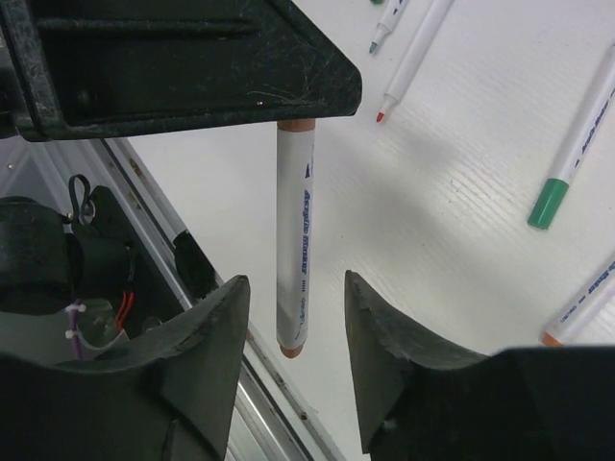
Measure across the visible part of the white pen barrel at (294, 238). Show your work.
Real span: about 1.1 cm
Opposite edges: (277, 237), (311, 239)
Apparent span = sqrt((311 - 277)^2 + (239 - 237)^2) = 34 px
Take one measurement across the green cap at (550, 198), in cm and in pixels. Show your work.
Real span: about 3.1 cm
Opposite edges: (537, 227), (559, 179)
Apparent span = sqrt((559 - 537)^2 + (227 - 179)^2) = 53 px
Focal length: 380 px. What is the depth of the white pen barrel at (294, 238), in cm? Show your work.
Depth = focal length * real span / apparent span = 380 * 1.1 / 34 = 12.3 cm
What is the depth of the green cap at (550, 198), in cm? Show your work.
Depth = focal length * real span / apparent span = 380 * 3.1 / 53 = 22.2 cm
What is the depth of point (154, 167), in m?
0.401
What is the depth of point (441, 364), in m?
0.061
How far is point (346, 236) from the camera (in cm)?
29.4
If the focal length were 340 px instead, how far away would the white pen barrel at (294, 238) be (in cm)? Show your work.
Depth = focal length * real span / apparent span = 340 * 1.1 / 34 = 11.0 cm
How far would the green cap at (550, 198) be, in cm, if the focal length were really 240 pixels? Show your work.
Depth = focal length * real span / apparent span = 240 * 3.1 / 53 = 14.0 cm
